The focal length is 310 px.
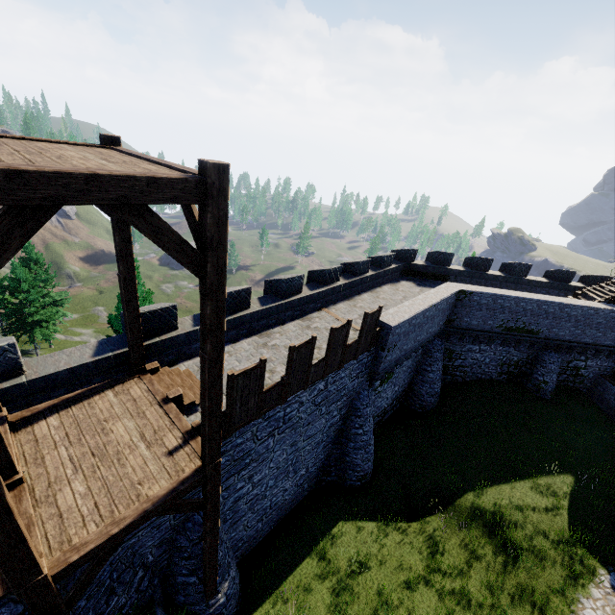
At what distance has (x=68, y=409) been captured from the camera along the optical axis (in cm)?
743

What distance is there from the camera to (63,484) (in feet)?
19.5

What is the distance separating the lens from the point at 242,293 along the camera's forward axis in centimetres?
1185

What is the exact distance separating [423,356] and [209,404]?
57.5 feet

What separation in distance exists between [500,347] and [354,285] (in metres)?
11.9

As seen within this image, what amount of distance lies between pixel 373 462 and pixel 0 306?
133 feet

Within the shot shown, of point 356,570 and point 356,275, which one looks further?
point 356,275

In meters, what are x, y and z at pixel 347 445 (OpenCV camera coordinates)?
(1.94, 6.72, 14.98)

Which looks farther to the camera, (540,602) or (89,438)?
(540,602)

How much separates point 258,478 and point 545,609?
1113 cm

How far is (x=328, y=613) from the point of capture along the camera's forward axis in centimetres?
1080

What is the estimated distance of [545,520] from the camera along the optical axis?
44.6ft

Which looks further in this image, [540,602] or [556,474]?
[556,474]

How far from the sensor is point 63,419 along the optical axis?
718 centimetres

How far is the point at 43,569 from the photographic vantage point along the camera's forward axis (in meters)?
4.61

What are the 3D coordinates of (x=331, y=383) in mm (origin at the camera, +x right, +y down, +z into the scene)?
(921, 2989, 12031)

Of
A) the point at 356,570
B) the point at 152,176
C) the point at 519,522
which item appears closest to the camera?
the point at 152,176

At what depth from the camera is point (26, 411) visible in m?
7.16

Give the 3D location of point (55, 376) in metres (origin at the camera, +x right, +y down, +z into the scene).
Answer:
(-6.55, 1.78, 7.98)

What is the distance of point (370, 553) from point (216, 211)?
14870 millimetres

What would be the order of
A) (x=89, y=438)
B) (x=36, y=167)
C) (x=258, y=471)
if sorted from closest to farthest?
(x=36, y=167)
(x=89, y=438)
(x=258, y=471)

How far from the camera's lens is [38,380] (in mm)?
7742

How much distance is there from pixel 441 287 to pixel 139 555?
17.7 meters
